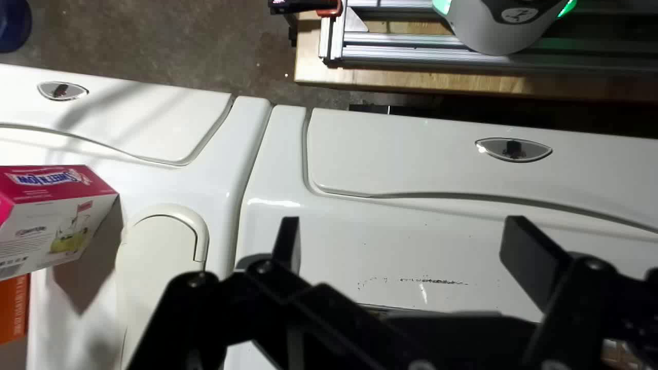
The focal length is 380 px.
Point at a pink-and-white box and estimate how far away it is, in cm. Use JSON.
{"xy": [51, 219], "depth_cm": 45.6}
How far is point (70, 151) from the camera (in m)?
0.571
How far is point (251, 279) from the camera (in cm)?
11.0
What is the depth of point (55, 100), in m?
0.609
